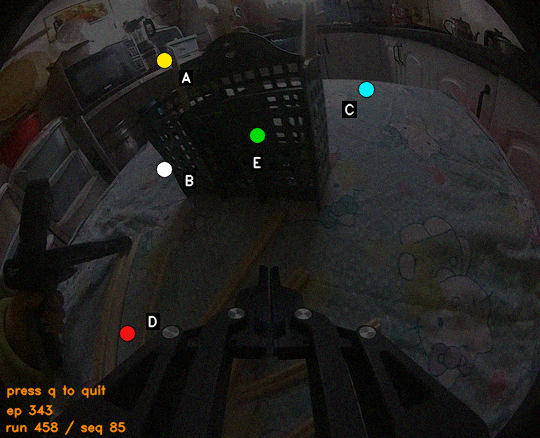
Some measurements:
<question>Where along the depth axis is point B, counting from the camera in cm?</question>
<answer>32.3 cm</answer>
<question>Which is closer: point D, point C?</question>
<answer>point D</answer>
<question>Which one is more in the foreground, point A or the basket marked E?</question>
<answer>the basket marked E</answer>
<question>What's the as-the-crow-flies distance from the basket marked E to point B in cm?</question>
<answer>24.6 cm</answer>
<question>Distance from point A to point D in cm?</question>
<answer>143.9 cm</answer>
